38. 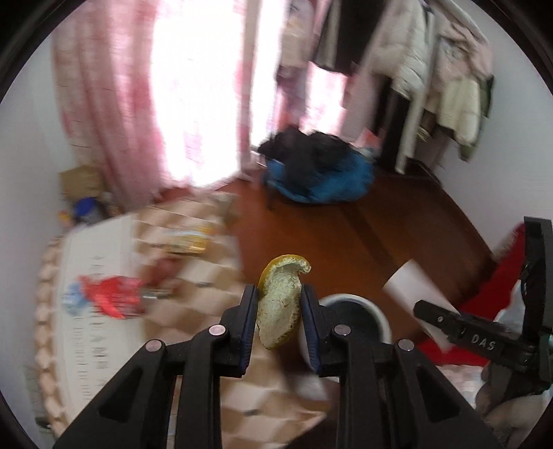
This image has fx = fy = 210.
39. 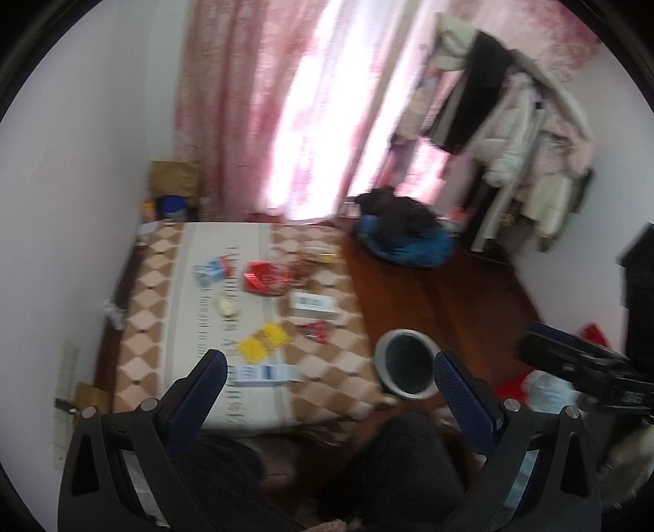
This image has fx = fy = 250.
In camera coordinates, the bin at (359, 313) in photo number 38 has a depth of 23.1 inches.
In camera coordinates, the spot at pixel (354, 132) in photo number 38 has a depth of 34.6 inches.
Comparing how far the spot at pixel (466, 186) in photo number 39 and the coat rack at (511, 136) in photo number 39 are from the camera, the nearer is the coat rack at (511, 136) in photo number 39.
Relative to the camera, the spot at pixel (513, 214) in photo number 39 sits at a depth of 48.5 inches.
